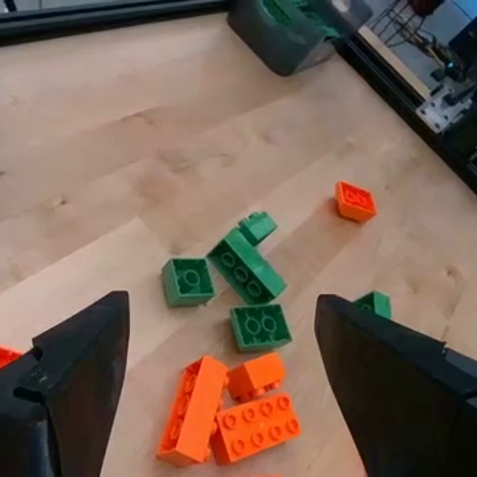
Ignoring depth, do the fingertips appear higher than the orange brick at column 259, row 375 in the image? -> yes
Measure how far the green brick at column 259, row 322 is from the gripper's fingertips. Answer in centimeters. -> 24.3 centimetres
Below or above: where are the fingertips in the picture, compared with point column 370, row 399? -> above
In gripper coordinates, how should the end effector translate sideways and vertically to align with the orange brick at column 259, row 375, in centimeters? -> right: 4.4 centimetres / down: 13.5 centimetres
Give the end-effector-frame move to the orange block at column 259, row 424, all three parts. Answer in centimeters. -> right: 4.3 centimetres / down: 16.4 centimetres / forward: 14.0 centimetres
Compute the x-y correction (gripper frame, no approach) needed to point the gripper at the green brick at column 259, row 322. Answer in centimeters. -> right: 5.1 centimetres / down: 12.1 centimetres
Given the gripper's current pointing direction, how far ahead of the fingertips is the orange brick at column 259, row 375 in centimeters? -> 15.6 centimetres
